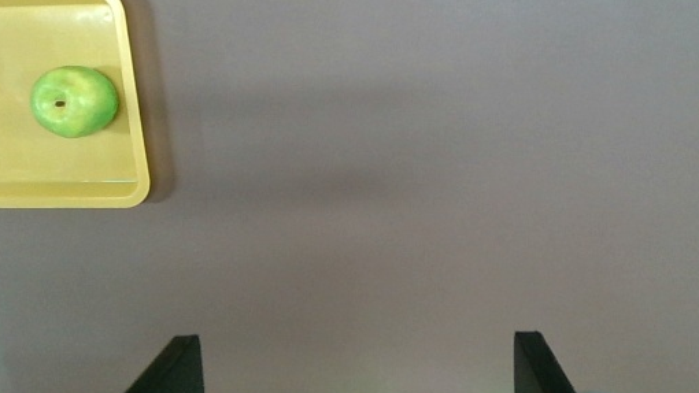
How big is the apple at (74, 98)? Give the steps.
True size ≈ 7.8 cm
Edges: (74, 66), (74, 137)
Size in the image = 137 - 66 = 71 px
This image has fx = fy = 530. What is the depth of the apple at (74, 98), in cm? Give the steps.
Depth = focal length · true size / size in the image = 530 · 7.8 / 71 = 58.2 cm
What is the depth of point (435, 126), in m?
0.612
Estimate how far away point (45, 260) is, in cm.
70.3
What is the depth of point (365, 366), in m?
0.705
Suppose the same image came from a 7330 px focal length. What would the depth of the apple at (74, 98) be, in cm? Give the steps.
Depth = focal length · true size / size in the image = 7330 · 7.8 / 71 = 805.3 cm
